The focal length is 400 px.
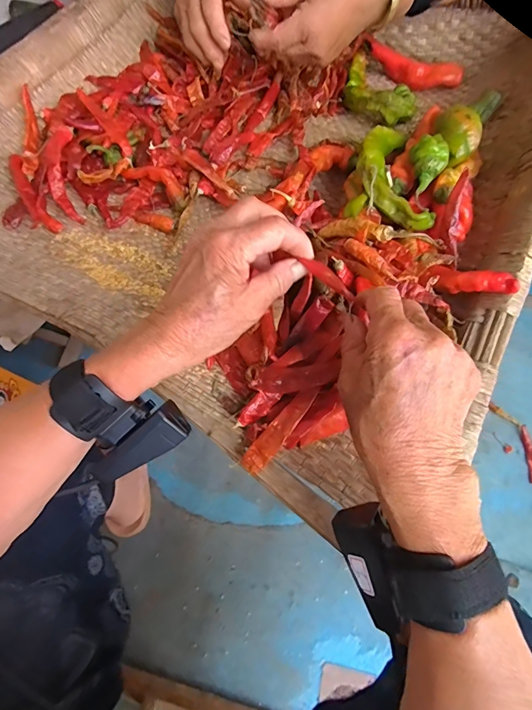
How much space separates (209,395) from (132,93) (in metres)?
0.416

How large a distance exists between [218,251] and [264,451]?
0.163 m

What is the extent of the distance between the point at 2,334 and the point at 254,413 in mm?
533

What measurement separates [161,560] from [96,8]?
2.635ft

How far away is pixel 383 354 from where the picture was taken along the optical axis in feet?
0.724

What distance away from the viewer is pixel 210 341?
0.831 ft

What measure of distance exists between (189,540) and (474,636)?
1.896 ft

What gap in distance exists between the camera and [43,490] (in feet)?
0.833

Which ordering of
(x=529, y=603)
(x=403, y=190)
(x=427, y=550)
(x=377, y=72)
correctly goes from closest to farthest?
(x=427, y=550)
(x=403, y=190)
(x=377, y=72)
(x=529, y=603)

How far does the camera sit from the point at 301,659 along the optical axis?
620 millimetres

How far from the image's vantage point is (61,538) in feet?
1.064

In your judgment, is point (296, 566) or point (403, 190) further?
point (296, 566)

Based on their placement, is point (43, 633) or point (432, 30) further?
point (432, 30)

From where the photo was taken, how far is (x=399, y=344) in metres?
0.217

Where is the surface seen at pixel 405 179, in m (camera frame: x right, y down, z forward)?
(0.137, -0.173, 0.389)

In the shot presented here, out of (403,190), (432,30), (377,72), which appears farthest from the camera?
(377,72)

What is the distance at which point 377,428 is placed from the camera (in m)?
0.220

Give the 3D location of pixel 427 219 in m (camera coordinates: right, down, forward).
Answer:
(0.149, -0.125, 0.366)

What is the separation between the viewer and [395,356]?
0.714ft

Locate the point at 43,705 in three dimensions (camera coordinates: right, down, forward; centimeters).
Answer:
(-16.8, 26.4, 29.8)

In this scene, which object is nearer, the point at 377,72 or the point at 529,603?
the point at 377,72

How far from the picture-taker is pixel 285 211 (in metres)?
0.410

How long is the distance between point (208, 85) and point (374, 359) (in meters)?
0.484
